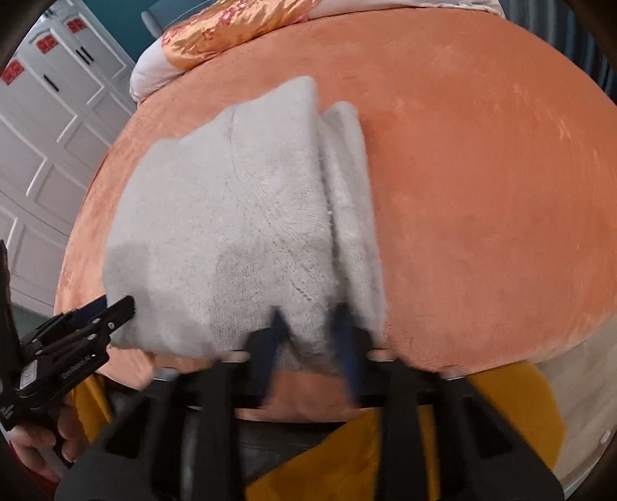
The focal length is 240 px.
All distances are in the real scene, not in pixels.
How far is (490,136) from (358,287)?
0.205 meters

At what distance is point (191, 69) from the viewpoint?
2.331 ft

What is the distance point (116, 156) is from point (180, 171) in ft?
2.131

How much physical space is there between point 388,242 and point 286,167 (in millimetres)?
86

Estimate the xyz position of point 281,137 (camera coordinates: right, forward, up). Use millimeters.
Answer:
(-18, 152, 79)

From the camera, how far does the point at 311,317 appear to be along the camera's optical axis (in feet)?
0.369

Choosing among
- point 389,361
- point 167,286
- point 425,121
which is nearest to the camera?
point 389,361

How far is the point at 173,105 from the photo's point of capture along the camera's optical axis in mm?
505

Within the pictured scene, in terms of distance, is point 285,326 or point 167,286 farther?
point 167,286

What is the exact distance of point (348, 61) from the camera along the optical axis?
29.1 centimetres

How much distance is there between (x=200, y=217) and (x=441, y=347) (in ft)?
0.608

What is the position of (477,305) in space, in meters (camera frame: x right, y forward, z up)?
(0.109, 0.122, -0.035)

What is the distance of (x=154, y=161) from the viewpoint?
226 mm

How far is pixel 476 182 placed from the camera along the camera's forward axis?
15.2cm

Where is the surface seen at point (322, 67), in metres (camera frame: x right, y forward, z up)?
(0.024, 0.302, 0.299)

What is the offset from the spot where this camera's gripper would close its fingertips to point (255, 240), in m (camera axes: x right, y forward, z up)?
(-0.031, 0.004, 0.042)

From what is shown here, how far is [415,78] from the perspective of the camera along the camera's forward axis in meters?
0.226

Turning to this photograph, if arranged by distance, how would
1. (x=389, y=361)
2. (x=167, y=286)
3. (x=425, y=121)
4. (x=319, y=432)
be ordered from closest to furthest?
(x=389, y=361) < (x=319, y=432) < (x=167, y=286) < (x=425, y=121)

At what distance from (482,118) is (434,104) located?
2.25 inches

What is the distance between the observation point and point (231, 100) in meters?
0.351

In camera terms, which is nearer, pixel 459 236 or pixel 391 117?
pixel 459 236

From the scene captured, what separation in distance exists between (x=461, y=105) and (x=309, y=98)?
0.584ft

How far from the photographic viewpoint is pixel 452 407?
48mm

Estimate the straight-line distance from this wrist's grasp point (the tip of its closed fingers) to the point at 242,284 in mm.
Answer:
42

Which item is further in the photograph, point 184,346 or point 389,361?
point 184,346

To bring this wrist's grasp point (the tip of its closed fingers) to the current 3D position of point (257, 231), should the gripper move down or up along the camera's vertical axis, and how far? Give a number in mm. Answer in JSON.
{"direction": "up", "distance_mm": 48}

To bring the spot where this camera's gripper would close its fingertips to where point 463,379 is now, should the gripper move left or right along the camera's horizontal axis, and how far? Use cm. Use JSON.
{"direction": "right", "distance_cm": 5.1}
